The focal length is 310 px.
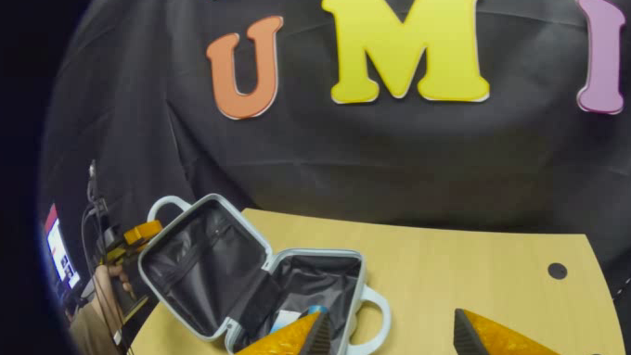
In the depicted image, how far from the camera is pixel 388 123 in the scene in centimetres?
64.8

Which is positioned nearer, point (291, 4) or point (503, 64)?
point (503, 64)

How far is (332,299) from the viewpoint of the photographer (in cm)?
54.6

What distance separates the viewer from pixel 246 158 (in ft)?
3.074

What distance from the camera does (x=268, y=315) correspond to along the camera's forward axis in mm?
557

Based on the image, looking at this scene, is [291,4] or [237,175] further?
[237,175]

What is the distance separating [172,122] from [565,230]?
1.365m

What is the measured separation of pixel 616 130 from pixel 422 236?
0.580 m

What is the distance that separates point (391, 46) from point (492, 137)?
12.55 inches

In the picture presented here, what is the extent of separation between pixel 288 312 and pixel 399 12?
0.756m

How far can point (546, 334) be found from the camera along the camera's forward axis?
1.077 feet

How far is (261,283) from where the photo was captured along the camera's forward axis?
0.561m

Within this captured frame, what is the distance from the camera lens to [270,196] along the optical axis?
966 mm

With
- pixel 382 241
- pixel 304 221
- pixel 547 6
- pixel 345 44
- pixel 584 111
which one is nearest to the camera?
pixel 547 6

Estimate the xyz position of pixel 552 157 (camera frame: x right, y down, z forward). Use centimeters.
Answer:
(51.6, -6.2, 48.9)

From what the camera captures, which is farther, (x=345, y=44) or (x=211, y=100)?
(x=211, y=100)

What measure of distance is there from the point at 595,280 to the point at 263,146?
3.196 feet

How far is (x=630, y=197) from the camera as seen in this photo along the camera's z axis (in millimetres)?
412

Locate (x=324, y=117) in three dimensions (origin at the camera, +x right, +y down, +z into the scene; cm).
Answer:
(1.8, -17.3, 72.8)

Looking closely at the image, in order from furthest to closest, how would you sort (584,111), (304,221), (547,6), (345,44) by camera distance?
(304,221), (345,44), (584,111), (547,6)

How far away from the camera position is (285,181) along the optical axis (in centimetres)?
89.9

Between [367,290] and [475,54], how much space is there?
586mm

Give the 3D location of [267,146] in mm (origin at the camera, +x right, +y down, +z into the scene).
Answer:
(-147, -104, 871)
